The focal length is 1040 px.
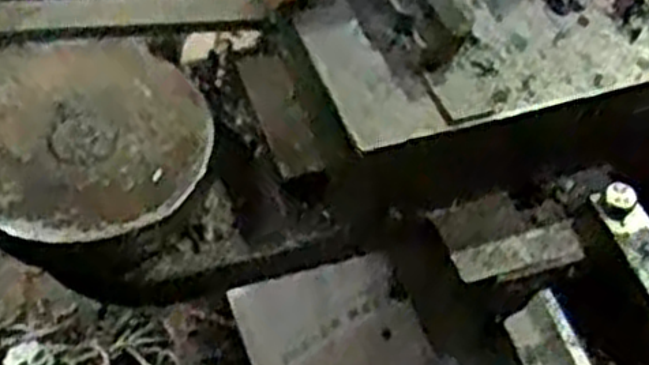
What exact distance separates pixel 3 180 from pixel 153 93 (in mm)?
69

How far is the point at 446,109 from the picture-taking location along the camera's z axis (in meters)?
0.40

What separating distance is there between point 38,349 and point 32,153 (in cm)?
90.9

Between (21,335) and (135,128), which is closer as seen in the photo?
(135,128)

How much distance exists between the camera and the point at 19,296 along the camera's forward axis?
1372mm

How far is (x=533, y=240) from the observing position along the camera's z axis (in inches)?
17.36

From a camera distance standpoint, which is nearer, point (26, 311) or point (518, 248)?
point (518, 248)

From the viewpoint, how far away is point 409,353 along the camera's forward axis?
520mm

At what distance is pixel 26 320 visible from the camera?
4.448 feet

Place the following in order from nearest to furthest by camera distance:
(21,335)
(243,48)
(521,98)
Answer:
(521,98) < (243,48) < (21,335)

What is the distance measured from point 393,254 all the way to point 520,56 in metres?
0.10

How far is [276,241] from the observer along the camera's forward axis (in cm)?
42.9

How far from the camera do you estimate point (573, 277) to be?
17.41 inches

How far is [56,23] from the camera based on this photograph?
447 mm

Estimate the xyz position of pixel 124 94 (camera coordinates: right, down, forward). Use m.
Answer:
(-0.082, -0.036, 0.431)

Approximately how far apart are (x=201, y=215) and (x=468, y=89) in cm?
12.0

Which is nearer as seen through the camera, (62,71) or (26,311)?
(62,71)

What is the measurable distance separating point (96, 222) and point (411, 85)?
0.430 feet

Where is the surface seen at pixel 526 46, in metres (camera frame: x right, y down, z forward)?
(0.084, -0.056, 0.429)

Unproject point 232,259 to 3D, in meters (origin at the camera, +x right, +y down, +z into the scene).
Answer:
(-0.037, 0.031, 0.424)

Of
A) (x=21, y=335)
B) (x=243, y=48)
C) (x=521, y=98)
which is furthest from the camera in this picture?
(x=21, y=335)

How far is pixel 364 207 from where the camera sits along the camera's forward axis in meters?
0.44

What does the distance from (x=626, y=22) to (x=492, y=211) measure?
10.0 cm
